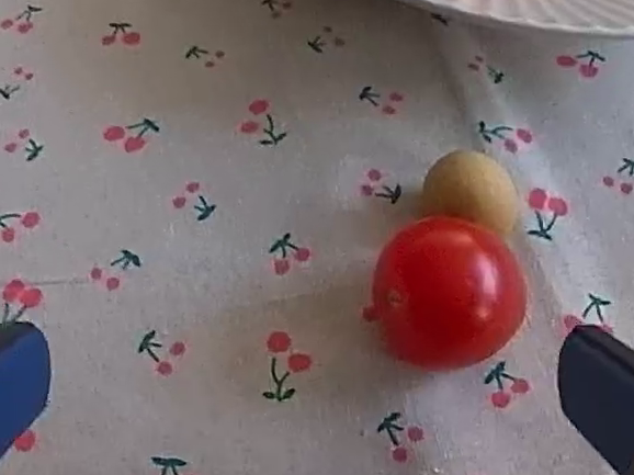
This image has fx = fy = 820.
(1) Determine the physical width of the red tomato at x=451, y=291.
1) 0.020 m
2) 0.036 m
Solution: 2
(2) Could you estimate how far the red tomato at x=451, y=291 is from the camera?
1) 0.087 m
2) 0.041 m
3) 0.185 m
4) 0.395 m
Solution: 3
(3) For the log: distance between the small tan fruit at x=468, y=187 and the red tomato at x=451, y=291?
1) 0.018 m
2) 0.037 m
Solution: 2
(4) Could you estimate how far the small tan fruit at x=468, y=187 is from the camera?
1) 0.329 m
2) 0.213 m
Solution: 2
